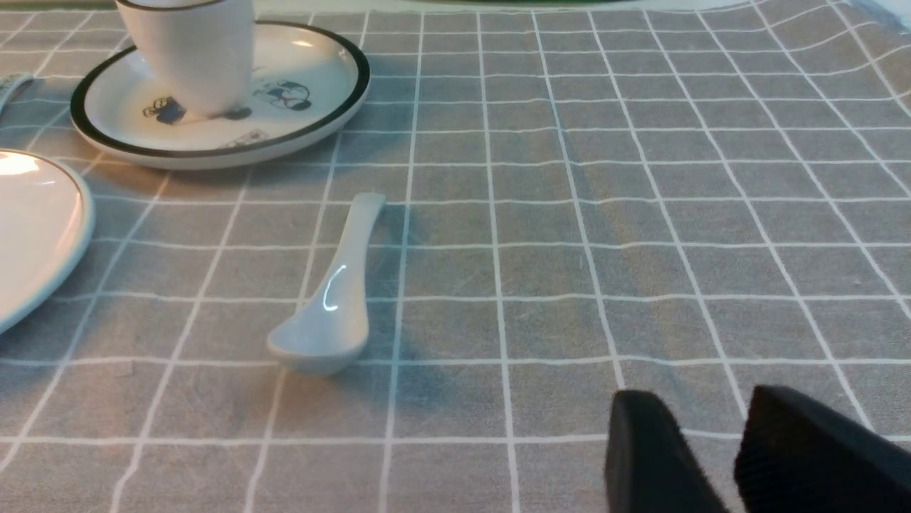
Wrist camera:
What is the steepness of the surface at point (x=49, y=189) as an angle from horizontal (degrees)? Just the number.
18
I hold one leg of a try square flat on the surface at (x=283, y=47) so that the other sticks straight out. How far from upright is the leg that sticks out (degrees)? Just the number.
22
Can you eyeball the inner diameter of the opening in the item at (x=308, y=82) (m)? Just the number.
0.170
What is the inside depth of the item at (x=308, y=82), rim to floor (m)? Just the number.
0.018
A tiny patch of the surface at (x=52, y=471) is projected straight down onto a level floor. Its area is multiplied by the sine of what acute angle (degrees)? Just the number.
90
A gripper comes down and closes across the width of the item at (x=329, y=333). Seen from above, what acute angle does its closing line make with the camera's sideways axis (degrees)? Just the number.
12
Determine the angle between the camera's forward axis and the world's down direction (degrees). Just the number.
48
